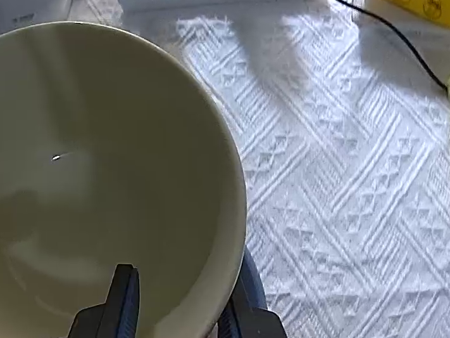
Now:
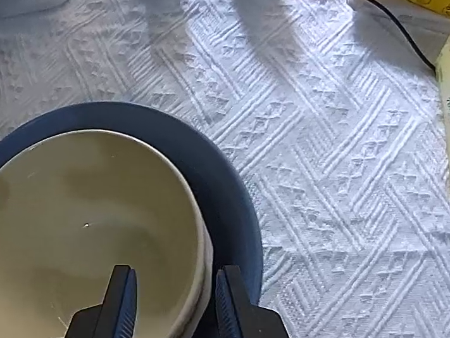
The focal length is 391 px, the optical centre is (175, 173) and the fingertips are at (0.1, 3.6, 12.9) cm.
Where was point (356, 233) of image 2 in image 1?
[367, 274]
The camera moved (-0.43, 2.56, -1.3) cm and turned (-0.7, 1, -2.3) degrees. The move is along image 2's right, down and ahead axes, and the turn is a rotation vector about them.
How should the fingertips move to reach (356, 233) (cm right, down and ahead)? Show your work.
Match in image 1: (367, 274)
Lens distortion: too large to triangulate
Estimated depth ~ 22.9 cm
Right of the camera ~ 11.6 cm
Down from the camera ~ 3.8 cm
Offset = (right, down, depth) - fingertips = (11.6, 3.8, 22.9) - (0.1, 3.6, 12.9) = (11.5, 0.2, 10.0) cm
If I closed now, would that point be between the fingertips? no
